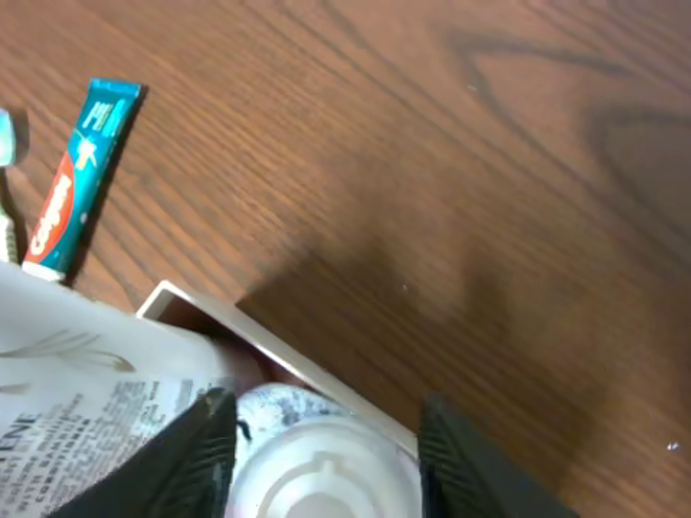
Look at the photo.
What depth would a depth sensor at the camera report for point x=187, y=147? Report lengths in inches. Format: JSON Answer: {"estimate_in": 11}
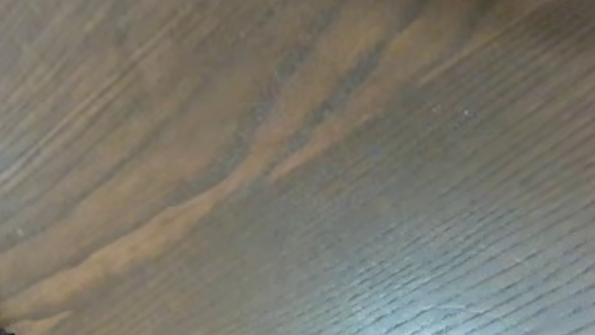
What depth would a depth sensor at the camera report for point x=111, y=278? Report lengths in inches. Format: JSON Answer: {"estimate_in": 11}
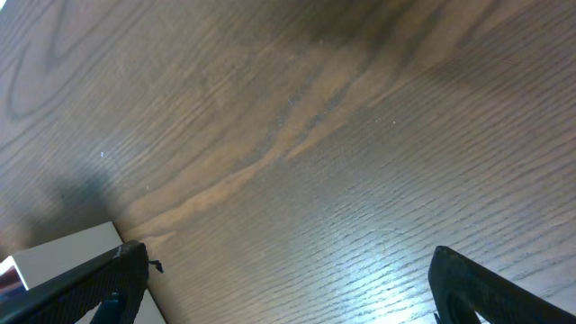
What depth would a depth sensor at the camera report for point x=208, y=152? Report lengths in inches. Format: JSON Answer: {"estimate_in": 10}
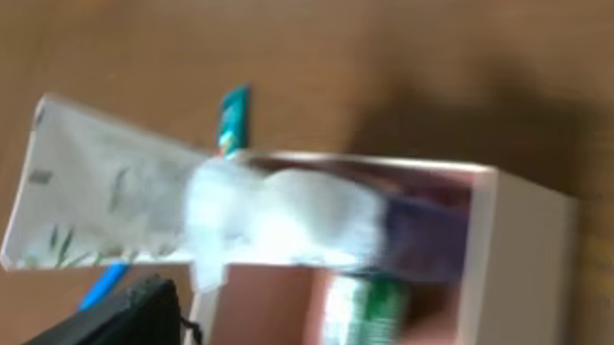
What depth would a depth sensor at the camera report for point x=464, y=90? Report lengths in inches. Format: JSON Answer: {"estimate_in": 15}
